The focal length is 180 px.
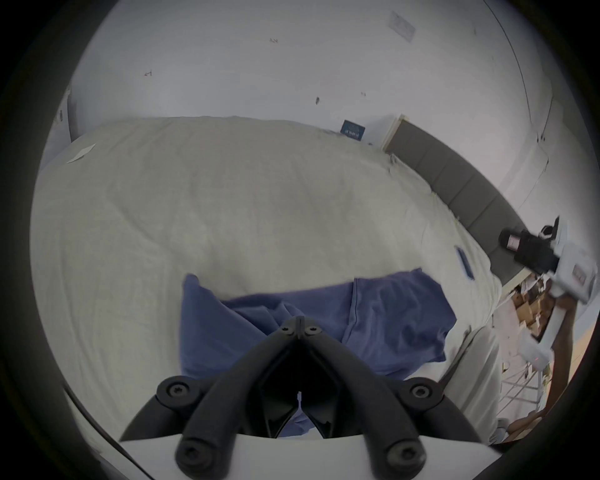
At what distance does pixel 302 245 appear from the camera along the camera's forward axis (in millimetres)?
295

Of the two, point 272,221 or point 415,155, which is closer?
point 272,221

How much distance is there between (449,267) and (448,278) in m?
0.059

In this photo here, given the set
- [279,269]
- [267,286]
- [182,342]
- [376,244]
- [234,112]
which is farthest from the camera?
[234,112]

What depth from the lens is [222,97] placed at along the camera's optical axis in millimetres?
664

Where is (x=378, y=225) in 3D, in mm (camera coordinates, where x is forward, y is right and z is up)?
(413, 193, 38)

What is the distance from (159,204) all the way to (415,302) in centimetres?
46.1

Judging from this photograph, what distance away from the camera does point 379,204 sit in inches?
19.10

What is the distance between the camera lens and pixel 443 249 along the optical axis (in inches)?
18.54

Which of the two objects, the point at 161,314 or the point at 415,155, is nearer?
the point at 161,314

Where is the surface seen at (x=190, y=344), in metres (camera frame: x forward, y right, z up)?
(0.137, -0.112, -0.106)

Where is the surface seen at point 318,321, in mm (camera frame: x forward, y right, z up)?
(206, 23, -101)

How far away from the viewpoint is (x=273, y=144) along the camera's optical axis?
1.787 feet

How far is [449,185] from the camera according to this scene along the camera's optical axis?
66.2cm

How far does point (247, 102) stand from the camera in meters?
0.727

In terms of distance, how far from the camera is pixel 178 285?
0.610ft

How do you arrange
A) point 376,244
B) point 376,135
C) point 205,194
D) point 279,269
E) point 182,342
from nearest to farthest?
point 182,342 < point 279,269 < point 205,194 < point 376,244 < point 376,135

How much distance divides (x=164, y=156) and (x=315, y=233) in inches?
16.98

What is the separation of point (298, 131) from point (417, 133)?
741 millimetres

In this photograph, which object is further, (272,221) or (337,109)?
(337,109)

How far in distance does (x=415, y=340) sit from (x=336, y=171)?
501mm

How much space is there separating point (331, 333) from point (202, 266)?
0.188 meters

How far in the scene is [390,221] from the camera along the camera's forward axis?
1.467 ft
